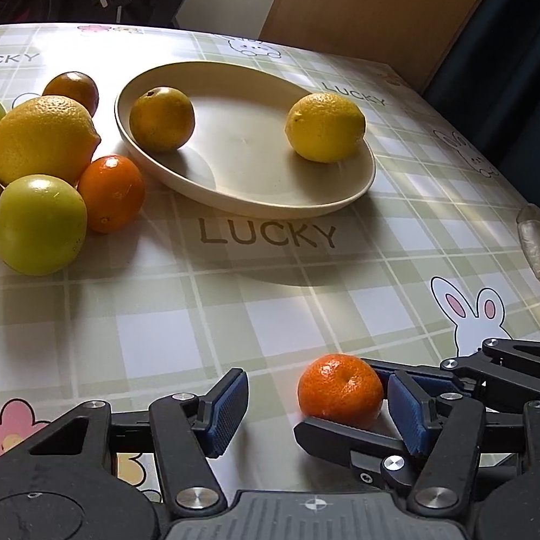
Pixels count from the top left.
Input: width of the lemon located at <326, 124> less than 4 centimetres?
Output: no
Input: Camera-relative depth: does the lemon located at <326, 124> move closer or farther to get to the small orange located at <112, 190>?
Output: closer
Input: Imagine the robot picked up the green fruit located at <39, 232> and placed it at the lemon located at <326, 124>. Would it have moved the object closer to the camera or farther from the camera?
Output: farther
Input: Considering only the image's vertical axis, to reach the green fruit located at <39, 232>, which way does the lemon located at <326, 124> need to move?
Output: down
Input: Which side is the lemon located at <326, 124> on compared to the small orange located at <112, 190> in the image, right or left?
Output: right
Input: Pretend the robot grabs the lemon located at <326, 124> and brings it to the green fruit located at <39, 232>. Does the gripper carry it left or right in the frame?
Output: left
